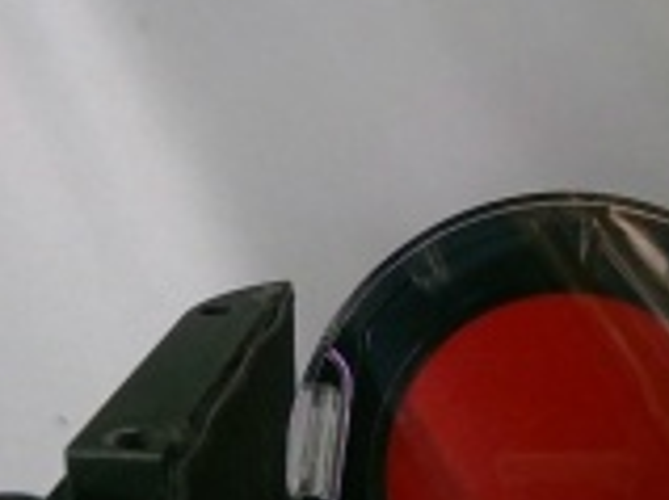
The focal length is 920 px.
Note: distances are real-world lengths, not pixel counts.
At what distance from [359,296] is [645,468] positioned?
0.032 m

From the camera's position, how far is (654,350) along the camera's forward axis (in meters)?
0.083

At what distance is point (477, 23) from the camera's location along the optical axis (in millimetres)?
164

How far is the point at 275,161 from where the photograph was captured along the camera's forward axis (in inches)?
6.35

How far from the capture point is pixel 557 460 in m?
0.081

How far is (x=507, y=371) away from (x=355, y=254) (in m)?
0.069

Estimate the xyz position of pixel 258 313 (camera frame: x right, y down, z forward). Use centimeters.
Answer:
(-0.7, 0.6, 9.2)

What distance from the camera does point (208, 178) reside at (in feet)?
0.534

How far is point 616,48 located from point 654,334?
0.088 meters

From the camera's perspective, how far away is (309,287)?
0.151 metres

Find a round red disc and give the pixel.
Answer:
[570,476]

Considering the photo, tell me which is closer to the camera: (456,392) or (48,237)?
(456,392)

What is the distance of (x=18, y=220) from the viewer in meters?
0.167

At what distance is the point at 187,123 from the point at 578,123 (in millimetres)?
69

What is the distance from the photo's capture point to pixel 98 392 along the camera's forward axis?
5.97 inches

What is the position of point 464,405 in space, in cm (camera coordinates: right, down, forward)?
(1.2, 1.5, 8.5)

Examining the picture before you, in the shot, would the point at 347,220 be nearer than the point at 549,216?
No

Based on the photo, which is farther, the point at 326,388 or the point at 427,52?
the point at 427,52
